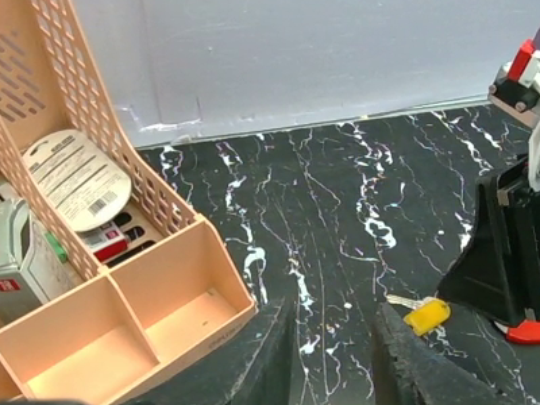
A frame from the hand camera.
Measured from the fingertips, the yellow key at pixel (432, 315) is 0.335 meters away.
